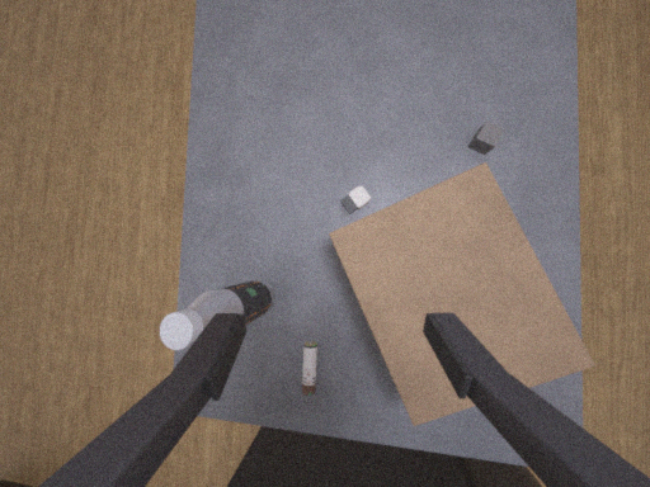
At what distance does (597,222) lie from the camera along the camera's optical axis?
2.732 feet

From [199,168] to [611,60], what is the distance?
4.726 feet

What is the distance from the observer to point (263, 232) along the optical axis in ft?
1.146

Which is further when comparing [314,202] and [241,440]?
[241,440]

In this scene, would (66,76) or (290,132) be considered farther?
(66,76)

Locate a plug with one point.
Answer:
(356,199)

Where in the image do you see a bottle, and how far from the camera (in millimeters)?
(213, 302), 223 millimeters

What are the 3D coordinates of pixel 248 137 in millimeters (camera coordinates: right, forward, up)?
(-119, 361, 164)

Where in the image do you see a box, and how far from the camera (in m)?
(462, 274), 0.232 m

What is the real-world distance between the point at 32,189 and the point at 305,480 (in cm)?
183.0

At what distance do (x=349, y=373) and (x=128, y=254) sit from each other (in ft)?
4.129

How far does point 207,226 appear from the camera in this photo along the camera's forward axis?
36.4cm

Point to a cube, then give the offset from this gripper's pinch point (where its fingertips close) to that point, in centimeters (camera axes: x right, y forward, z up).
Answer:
(486, 137), offset (19.4, 19.4, 16.1)

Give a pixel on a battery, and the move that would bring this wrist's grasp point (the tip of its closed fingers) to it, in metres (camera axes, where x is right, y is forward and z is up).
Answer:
(309, 368), offset (-0.025, 0.218, -0.135)

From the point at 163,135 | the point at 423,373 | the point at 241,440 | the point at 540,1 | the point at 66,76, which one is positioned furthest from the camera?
the point at 66,76

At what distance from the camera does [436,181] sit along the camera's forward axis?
1.037ft

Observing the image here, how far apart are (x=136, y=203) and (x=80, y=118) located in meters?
0.572

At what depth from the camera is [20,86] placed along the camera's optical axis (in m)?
1.267

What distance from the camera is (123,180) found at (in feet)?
3.736

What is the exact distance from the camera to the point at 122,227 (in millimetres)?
1126

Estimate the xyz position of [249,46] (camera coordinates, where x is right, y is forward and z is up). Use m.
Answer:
(-0.119, 0.368, 0.311)

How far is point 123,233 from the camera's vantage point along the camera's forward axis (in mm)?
1124
